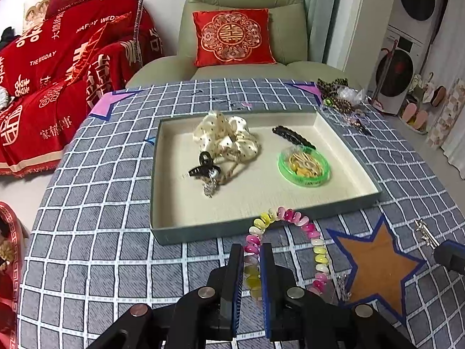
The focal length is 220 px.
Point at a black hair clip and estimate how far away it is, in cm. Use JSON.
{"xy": [292, 137], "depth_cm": 36.3}
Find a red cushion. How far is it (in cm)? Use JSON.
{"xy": [232, 37], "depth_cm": 90.5}
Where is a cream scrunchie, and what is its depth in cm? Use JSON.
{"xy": [228, 135], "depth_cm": 31.6}
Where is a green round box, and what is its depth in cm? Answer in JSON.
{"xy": [303, 167], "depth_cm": 31.3}
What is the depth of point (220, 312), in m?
0.073
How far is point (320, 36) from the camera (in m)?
1.104
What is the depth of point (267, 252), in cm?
11.2
